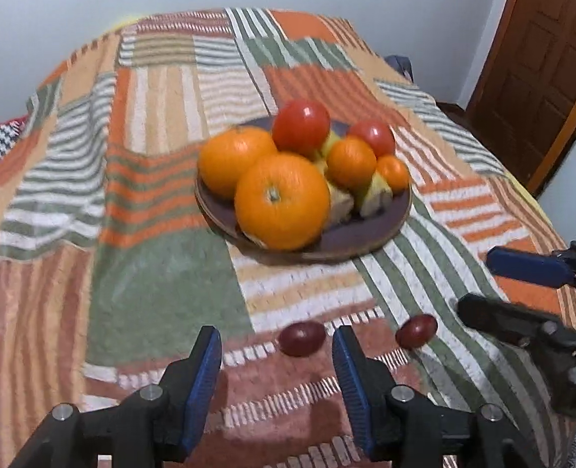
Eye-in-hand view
**How do the spot at pixel (149, 165) and the plate at pixel (358, 243) compare, which is closer to the camera?**
the plate at pixel (358, 243)

**Compute the depth of the spot at pixel (36, 176) in camera coordinates. In cm, please. Round it.**
about 25 centimetres

**Work out how far the bedspread at pixel (157, 283) is from the camera's viewpoint. In cm, please. Round it.**
about 20 centimetres

**How far does the camera sit from the spot at pixel (388, 315) (cm)? Round it.**
about 19 centimetres

**Report the point-to-point distance between the plate at pixel (358, 243) and the bedspread at pixel (157, 283). In cm, please. Round it.**
about 15 centimetres

**Work out how far the spot at pixel (480, 221) is from the camera's viewpoint. In cm, please. Round it.**
about 27 centimetres

**which is nearer, the spot at pixel (35, 349) or the spot at pixel (430, 27)**
the spot at pixel (35, 349)

